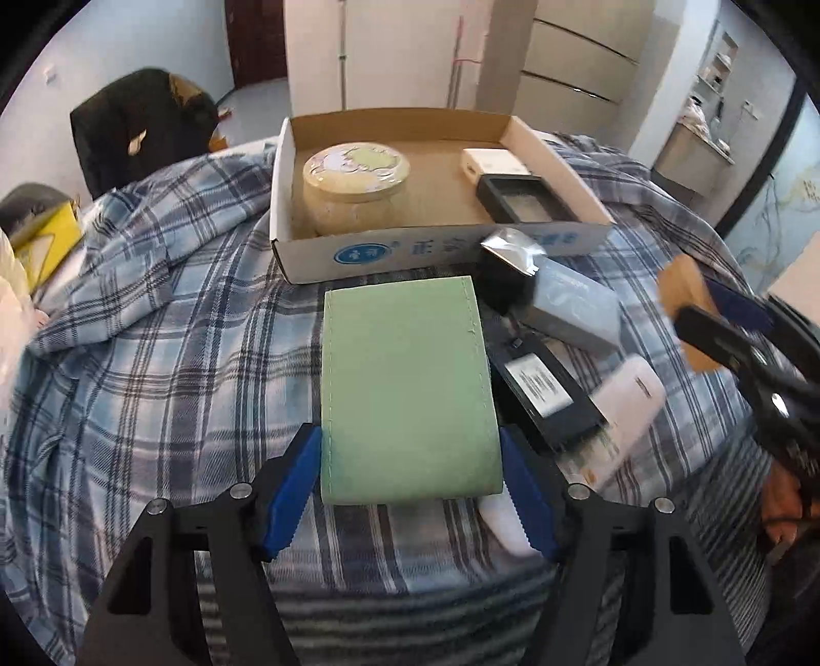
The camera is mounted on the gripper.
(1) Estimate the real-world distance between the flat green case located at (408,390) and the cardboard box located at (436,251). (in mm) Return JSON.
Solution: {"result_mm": 97}
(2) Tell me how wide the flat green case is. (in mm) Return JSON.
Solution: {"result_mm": 67}
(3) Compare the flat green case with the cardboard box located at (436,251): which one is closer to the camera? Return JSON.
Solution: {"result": "flat green case"}
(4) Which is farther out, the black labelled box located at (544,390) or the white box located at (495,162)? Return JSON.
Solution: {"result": "white box"}
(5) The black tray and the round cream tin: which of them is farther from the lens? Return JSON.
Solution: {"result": "black tray"}
